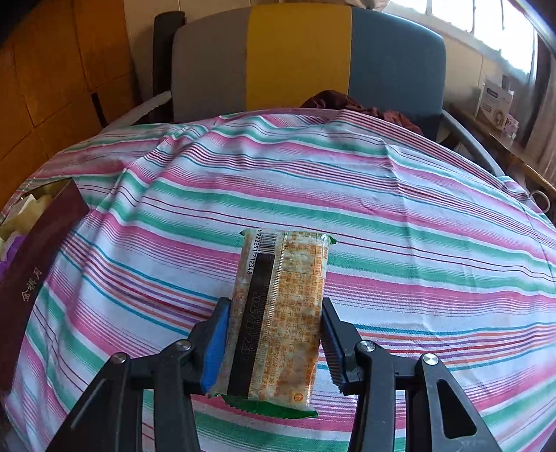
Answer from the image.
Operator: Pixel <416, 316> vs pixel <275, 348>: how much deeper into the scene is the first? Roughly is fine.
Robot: 4 centimetres.
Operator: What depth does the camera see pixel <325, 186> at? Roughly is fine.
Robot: 22 centimetres.
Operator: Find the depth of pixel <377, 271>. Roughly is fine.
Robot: 16 centimetres.
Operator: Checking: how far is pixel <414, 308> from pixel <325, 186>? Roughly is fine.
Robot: 14 centimetres.
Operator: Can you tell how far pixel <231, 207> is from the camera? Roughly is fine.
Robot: 20 centimetres.
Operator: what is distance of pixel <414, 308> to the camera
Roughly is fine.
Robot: 13 centimetres.
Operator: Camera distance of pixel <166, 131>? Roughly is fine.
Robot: 34 centimetres.
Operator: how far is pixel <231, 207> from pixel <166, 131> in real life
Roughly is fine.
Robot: 26 centimetres.
